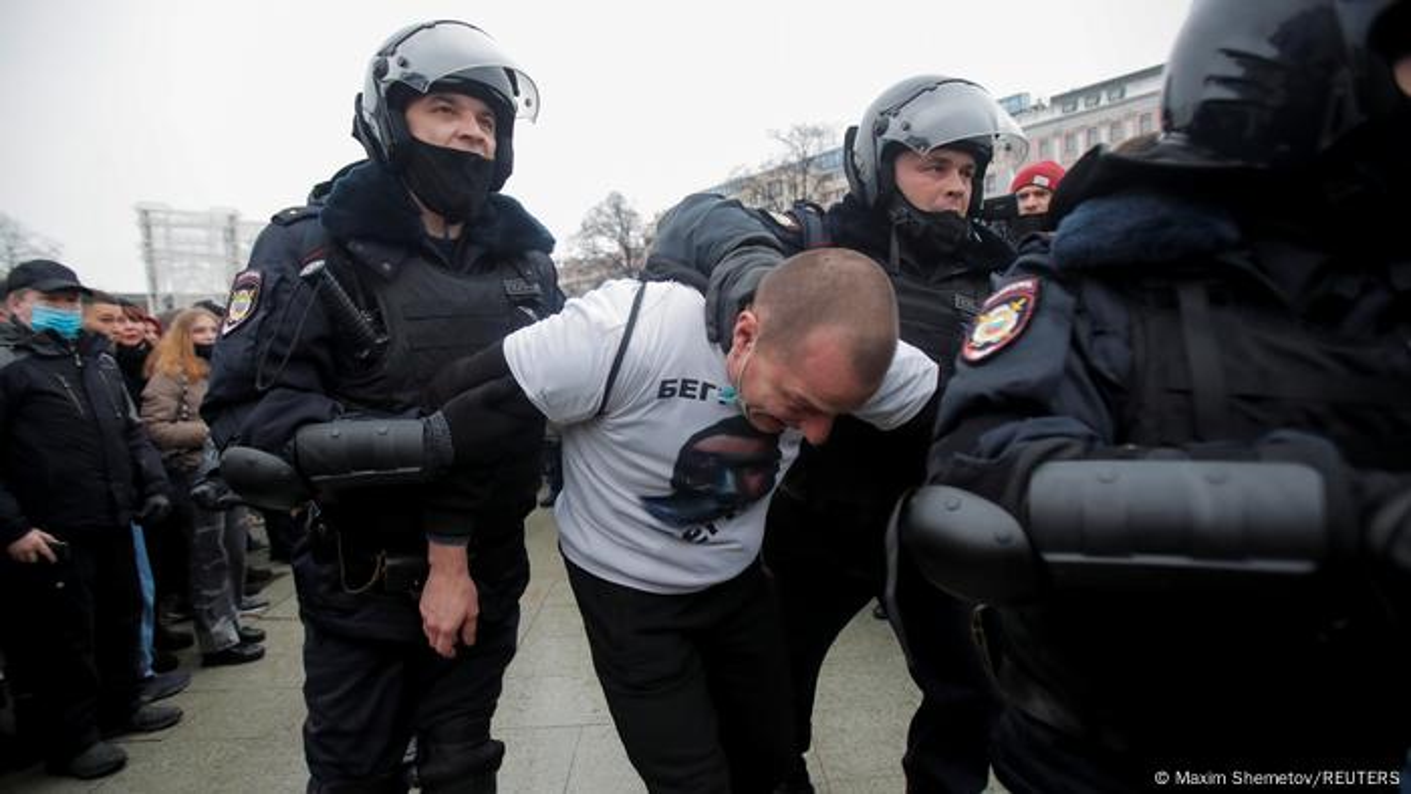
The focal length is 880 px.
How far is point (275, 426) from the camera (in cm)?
114.6
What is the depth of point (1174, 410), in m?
0.829
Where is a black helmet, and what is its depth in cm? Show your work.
Position in the image: (926, 131)
Opposite edges: (843, 152), (1006, 113)
Size in pixels = √((1006 − 843)² + (152 − 113)²) = 168 px
Actual size ≈ 29.1 cm
Distance from the camera = focal length × actual size ÷ size in pixels = 880 × 29.1 ÷ 168 = 152.4 cm
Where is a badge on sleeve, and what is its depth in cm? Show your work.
Position in the image: (1000, 319)
Opposite edges: (966, 359), (1037, 279)
Size in pixels = √((1037 − 966)² + (359 − 279)²) = 107 px
Actual size ≈ 11.1 cm
Distance from the camera = focal length × actual size ÷ size in pixels = 880 × 11.1 ÷ 107 = 91.3 cm
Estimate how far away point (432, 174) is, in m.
1.318
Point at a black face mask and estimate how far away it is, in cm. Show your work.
Position in the image: (446, 178)
Opposite edges: (398, 152), (484, 200)
Size in pixels = √((484 − 398)² + (200 − 152)²) = 98 px
Actual size ≈ 15.0 cm
Distance from the camera = focal length × actual size ÷ size in pixels = 880 × 15.0 ÷ 98 = 134.7 cm
